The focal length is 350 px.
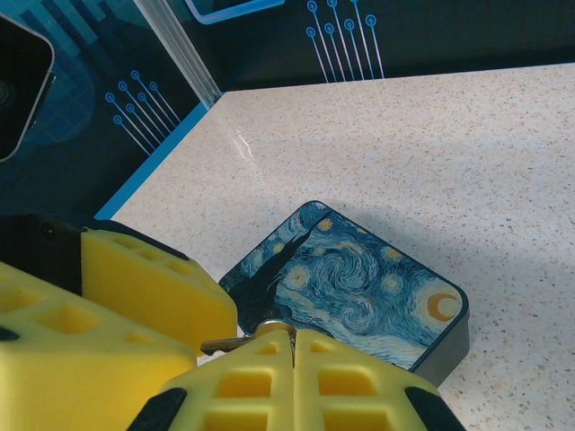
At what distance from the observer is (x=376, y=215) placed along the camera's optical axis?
15.56 inches

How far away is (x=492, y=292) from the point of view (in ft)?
0.961

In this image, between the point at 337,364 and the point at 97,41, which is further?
the point at 97,41

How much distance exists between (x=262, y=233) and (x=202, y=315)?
0.334m

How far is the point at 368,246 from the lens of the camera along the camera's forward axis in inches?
11.02

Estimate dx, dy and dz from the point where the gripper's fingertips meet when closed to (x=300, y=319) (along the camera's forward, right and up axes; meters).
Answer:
(0.170, 0.007, -0.040)

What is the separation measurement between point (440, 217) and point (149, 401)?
0.351 metres

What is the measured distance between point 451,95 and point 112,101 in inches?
24.09

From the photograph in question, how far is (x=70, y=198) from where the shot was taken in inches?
25.86

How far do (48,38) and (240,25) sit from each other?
12.96 inches

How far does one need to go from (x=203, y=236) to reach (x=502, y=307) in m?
0.366

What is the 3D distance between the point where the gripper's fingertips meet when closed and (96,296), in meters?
0.075

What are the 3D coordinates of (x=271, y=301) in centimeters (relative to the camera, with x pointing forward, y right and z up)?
(28.5, -1.4, -6.6)

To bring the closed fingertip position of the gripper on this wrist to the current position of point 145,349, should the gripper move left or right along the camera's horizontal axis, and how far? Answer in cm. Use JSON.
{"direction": "left", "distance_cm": 3.1}

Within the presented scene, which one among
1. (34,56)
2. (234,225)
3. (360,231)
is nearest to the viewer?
(34,56)

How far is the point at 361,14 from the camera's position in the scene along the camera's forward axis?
53.2cm

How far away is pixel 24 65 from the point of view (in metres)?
0.109

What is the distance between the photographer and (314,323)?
25.6 cm

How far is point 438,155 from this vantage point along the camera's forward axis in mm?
416

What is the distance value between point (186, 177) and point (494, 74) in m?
0.499

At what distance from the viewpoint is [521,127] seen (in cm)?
39.3

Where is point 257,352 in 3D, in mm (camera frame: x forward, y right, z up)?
(78, -7, -30)

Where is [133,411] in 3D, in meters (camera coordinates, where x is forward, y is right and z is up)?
(0.070, -0.031, -0.039)

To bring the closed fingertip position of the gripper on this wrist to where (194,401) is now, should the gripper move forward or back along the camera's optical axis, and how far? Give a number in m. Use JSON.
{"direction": "back", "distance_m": 0.033}

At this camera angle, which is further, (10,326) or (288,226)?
(288,226)

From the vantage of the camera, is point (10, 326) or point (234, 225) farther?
point (234, 225)

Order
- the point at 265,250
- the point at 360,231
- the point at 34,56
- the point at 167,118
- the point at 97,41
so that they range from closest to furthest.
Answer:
the point at 34,56 → the point at 360,231 → the point at 265,250 → the point at 97,41 → the point at 167,118
